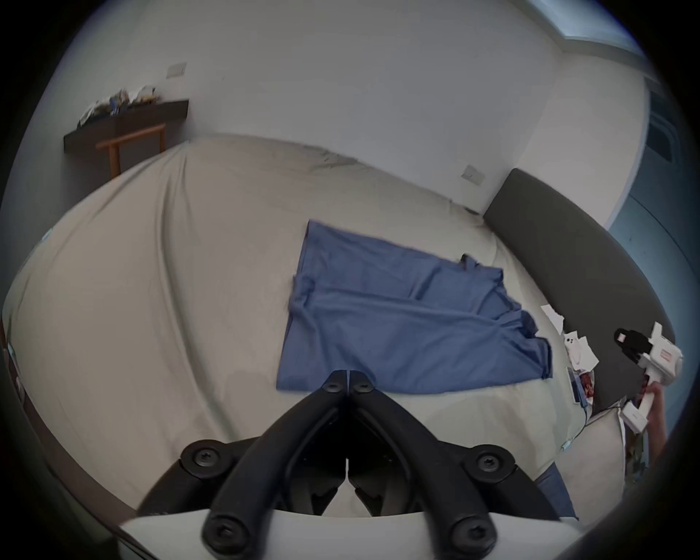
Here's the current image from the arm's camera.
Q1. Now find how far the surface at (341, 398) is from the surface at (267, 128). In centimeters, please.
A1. 140.2 centimeters

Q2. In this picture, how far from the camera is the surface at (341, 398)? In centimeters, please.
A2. 8.2 centimeters

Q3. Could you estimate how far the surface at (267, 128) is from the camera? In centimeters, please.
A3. 96.4 centimeters

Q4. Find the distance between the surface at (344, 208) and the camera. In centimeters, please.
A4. 58.4 centimeters

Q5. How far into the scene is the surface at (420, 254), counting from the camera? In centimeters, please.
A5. 52.7 centimeters

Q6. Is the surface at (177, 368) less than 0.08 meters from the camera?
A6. no

